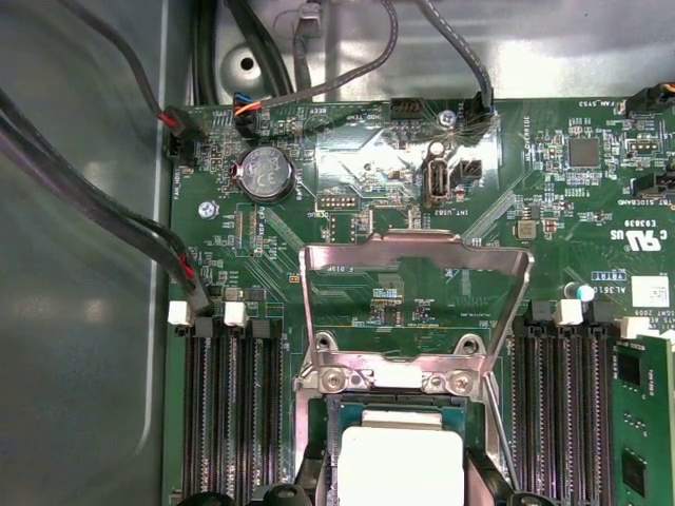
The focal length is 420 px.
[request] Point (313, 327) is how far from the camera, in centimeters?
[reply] 15.9 centimeters
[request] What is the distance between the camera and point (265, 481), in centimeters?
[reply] 15.7 centimeters
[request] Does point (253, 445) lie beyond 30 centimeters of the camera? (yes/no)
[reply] no
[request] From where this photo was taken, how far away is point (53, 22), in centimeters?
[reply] 11.0 centimeters
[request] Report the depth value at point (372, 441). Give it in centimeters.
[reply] 14.4 centimeters
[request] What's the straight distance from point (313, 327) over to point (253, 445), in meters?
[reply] 0.050 meters
